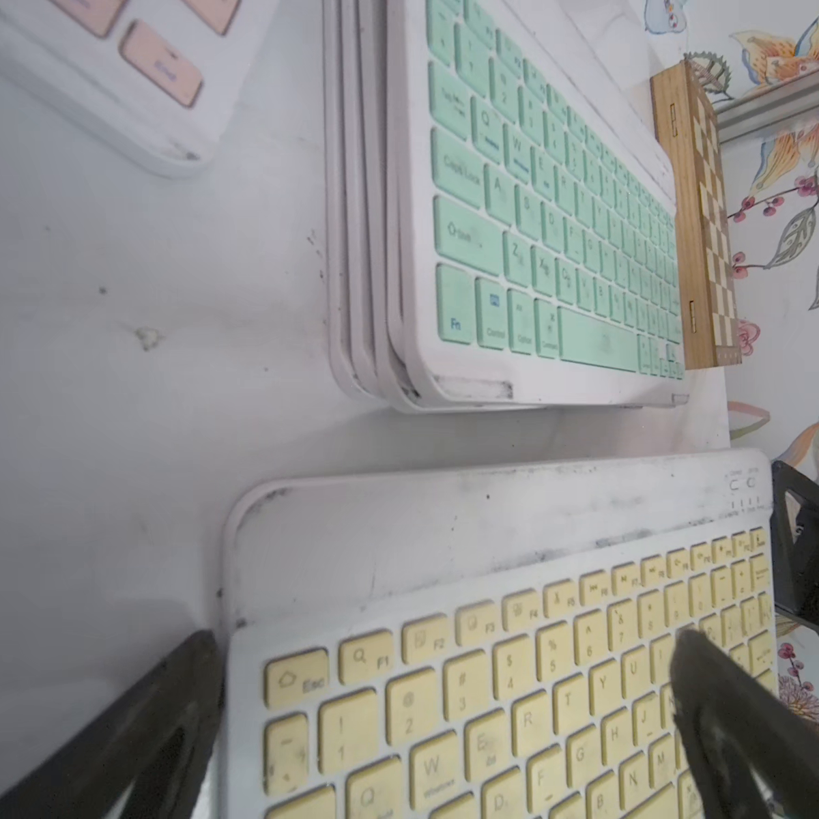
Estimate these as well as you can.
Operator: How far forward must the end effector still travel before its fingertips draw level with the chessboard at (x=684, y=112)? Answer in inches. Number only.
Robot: 15.1
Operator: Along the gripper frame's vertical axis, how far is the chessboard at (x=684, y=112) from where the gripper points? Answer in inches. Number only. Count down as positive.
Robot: -4.6
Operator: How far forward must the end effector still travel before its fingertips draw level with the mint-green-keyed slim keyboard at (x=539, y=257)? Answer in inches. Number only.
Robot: 3.8
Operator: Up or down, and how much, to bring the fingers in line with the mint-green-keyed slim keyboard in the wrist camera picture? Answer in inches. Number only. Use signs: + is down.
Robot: -2.3
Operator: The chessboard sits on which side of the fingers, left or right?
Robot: right
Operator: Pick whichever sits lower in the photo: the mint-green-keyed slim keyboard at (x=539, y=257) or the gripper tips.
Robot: the gripper tips
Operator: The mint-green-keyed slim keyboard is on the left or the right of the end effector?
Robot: right
